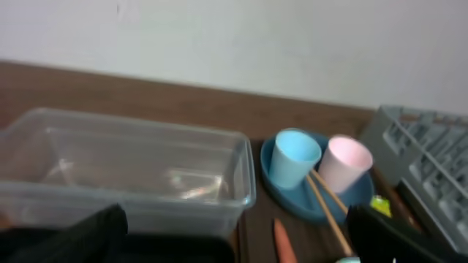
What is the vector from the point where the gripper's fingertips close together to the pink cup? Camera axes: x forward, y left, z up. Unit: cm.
28.9, -17.7, -2.9
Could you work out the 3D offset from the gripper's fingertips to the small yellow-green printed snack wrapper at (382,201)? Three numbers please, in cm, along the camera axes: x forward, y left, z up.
33.3, -26.8, -9.2
